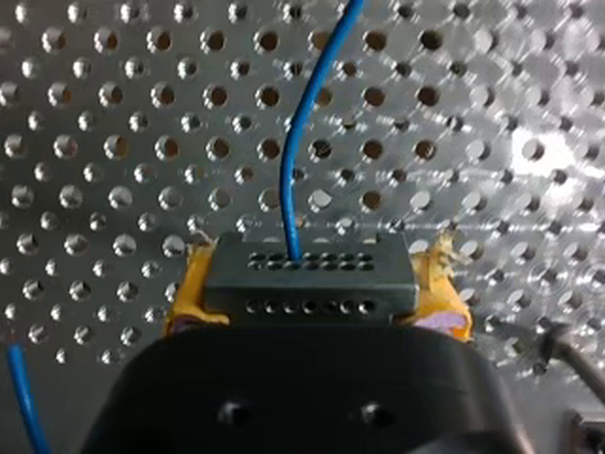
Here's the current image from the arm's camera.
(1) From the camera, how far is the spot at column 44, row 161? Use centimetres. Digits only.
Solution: 22.6
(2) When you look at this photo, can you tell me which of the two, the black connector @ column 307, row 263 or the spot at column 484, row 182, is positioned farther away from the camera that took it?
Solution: spot at column 484, row 182
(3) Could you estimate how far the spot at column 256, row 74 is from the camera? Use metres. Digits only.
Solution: 0.214
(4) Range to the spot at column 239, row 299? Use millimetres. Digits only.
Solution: 112
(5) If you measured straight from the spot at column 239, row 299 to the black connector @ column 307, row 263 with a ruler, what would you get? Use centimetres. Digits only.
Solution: 1.6
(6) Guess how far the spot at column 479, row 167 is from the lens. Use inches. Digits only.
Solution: 8.6
